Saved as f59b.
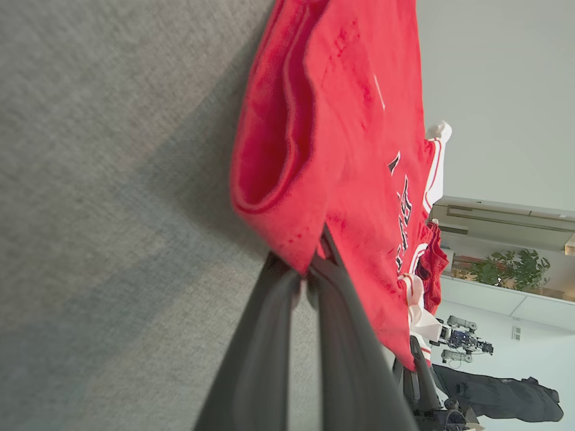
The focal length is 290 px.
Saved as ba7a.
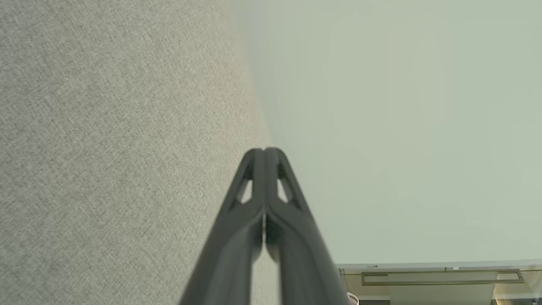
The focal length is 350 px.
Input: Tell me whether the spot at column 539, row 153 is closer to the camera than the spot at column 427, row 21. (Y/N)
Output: N
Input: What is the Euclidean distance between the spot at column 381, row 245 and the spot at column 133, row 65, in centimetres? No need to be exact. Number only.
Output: 98
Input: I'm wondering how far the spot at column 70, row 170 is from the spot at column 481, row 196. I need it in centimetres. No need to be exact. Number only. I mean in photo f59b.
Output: 100
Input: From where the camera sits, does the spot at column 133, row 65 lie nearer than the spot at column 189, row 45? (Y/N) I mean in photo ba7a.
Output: Y
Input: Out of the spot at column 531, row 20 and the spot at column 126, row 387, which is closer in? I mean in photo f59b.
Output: spot at column 126, row 387
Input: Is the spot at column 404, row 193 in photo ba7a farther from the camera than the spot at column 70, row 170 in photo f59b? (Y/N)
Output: Y
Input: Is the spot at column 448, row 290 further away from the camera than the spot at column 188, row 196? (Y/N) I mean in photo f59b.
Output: Y
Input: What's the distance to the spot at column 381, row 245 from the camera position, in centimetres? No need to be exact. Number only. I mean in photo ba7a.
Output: 103
